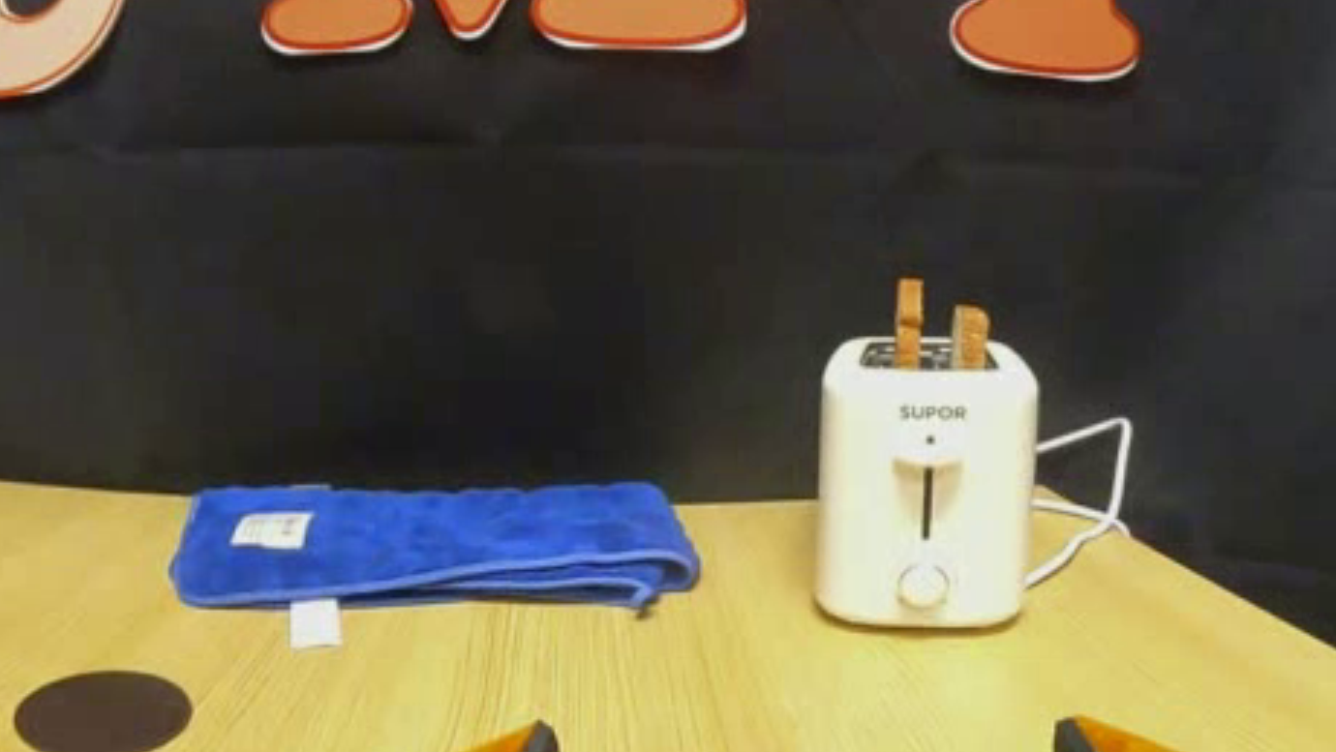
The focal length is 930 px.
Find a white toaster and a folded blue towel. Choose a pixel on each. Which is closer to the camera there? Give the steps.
White toaster: pixel (925, 483), depth ≈ 52.9 cm
Folded blue towel: pixel (428, 544), depth ≈ 59.6 cm
Comparison: 52.9 < 59.6
Closer: white toaster
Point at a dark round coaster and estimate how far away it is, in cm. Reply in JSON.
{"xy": [100, 709], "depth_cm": 34.3}
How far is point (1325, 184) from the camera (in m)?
0.780
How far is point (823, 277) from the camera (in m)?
0.759
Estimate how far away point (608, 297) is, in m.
0.732
